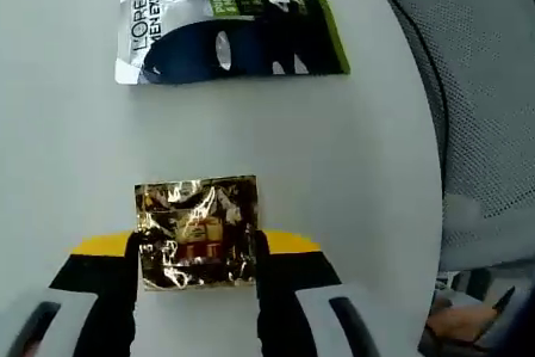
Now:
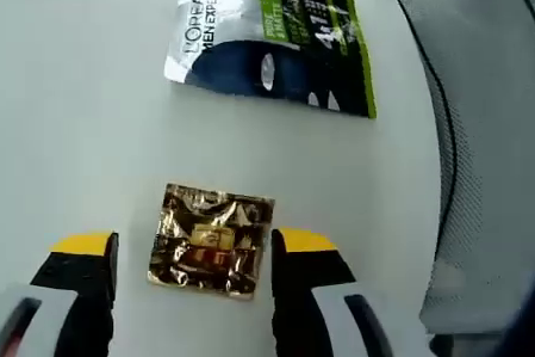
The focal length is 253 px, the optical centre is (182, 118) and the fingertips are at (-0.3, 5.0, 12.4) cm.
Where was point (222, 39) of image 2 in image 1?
[170, 28]
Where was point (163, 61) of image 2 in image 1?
[113, 65]
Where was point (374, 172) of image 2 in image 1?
[361, 126]
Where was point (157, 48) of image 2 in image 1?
[106, 52]
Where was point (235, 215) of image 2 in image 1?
[217, 201]
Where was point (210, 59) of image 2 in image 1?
[160, 51]
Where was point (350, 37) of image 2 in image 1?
out of view
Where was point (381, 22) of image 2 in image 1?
out of view
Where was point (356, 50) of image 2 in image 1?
[316, 7]
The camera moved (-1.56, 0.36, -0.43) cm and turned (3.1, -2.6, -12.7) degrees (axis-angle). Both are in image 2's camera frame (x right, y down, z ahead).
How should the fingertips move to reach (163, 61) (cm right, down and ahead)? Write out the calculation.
Same point in image 1: (113, 65)
Lens distortion: too large to triangulate
Depth by eye ≈ 17.0 cm
Right of the camera = (x − centre x) × depth ÷ focal length = (163 − 182) × 17.0 ÷ 253 = -1.3 cm
Down from the camera = (y − centre y) × depth ÷ focal length = (61 − 118) × 17.0 ÷ 253 = -3.8 cm
Offset = (right, down, depth) − fingertips = (-1.3, -3.8, 17.0) − (-0.3, 5.0, 12.4) = (-1.0, -8.8, 4.6) cm
Is that point where the fingertips would close? no
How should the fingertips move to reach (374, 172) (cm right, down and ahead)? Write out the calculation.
Same point in image 1: (361, 126)
Lens distortion: too large to triangulate
Depth by eye ≈ 13.7 cm
Right of the camera ≈ 13.5 cm
Down from the camera ≈ 3.8 cm
Offset = (right, down, depth) − fingertips = (13.5, 3.8, 13.7) − (-0.3, 5.0, 12.4) = (13.8, -1.2, 1.3) cm
Is that point where the fingertips would close? no
